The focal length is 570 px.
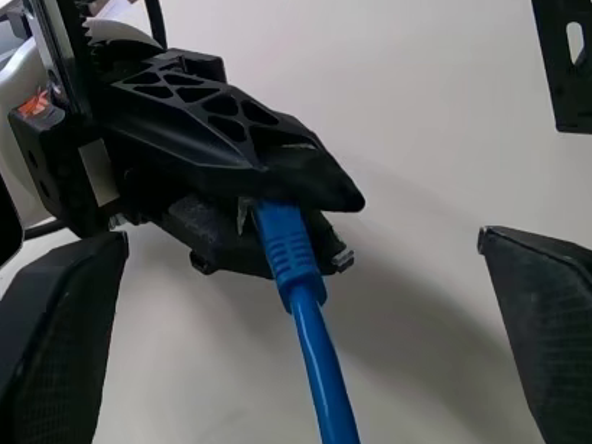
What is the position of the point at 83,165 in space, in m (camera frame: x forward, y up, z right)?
(0.151, 0.015, -0.058)

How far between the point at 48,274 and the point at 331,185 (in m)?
0.06

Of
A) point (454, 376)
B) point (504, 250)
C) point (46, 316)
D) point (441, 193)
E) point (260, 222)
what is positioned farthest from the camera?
point (441, 193)

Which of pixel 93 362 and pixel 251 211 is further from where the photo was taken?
pixel 251 211

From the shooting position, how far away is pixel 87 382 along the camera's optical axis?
78 millimetres

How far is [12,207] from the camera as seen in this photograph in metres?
0.15

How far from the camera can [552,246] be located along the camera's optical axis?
3.44 inches

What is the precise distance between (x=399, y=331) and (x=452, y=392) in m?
0.03

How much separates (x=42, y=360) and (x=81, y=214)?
99 mm

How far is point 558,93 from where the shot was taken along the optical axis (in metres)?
0.23

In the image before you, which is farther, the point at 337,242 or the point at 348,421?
the point at 337,242

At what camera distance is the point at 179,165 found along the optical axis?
0.441 feet

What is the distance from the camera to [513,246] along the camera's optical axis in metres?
0.10

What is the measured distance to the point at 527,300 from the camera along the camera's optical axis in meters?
0.09

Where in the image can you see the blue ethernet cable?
(329, 421)

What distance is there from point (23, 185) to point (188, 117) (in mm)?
71

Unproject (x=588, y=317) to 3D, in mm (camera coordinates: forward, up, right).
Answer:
(75, -12, 36)

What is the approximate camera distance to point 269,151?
130 mm
